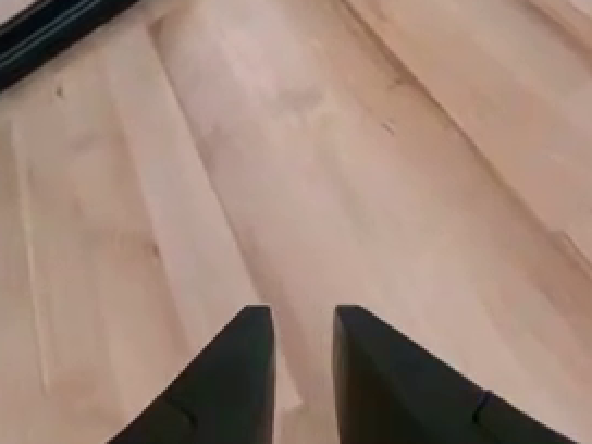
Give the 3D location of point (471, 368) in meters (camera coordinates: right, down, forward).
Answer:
(0.074, 0.063, 0.310)

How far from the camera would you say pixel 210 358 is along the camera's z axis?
0.086m

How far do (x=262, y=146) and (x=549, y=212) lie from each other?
17.5 centimetres

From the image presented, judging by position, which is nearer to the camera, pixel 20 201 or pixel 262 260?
pixel 262 260

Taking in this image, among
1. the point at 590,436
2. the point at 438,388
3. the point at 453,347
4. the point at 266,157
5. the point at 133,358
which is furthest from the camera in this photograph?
the point at 266,157

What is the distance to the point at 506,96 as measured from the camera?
0.386m

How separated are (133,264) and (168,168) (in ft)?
0.237

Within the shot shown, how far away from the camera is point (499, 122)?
37.8cm

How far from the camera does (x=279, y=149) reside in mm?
431

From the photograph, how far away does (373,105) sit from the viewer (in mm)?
421

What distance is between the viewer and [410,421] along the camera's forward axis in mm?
74

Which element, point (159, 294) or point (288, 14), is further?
point (288, 14)

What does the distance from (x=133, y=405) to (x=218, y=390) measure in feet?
1.016

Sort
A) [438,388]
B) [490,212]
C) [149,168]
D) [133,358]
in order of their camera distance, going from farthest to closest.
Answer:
1. [149,168]
2. [133,358]
3. [490,212]
4. [438,388]

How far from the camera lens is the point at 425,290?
0.339 m

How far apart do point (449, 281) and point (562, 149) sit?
3.46 inches

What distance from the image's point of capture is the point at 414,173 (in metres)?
0.381

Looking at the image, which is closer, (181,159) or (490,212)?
(490,212)

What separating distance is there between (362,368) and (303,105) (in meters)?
0.367

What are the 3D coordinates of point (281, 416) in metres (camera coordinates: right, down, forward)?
(-0.007, 0.090, 0.330)

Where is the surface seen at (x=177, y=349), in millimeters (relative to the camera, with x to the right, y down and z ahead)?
(-63, 68, 376)

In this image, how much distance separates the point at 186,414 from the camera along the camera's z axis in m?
0.070

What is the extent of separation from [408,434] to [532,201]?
289 mm
